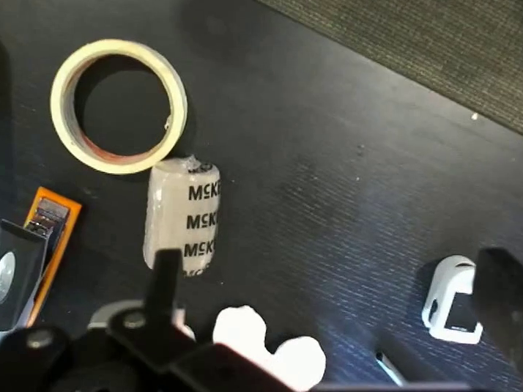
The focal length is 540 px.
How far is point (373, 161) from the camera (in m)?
0.41
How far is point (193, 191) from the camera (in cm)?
36.8
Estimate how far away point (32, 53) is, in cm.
39.2
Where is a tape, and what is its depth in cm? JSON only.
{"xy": [64, 102], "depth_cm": 37.9}
